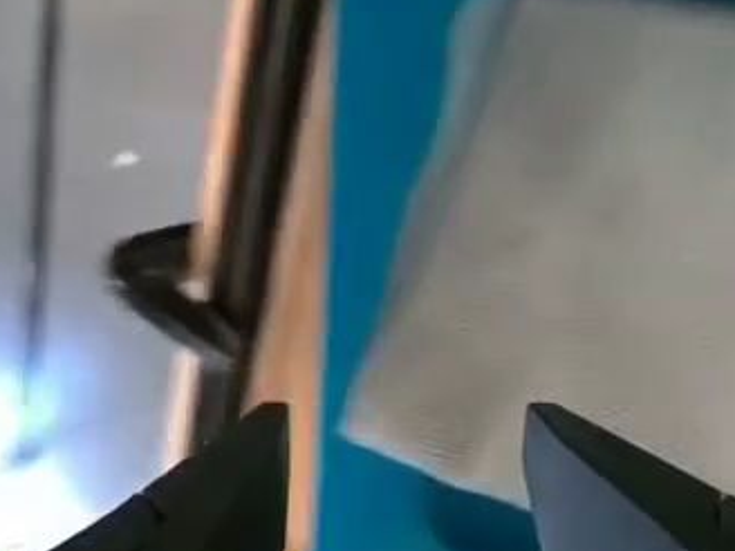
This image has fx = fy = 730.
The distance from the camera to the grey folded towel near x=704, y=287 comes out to 0.20 m.
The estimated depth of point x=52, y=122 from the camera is 1.88 m.
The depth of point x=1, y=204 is 2.05 m.
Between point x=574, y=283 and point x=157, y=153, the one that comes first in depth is point x=574, y=283.
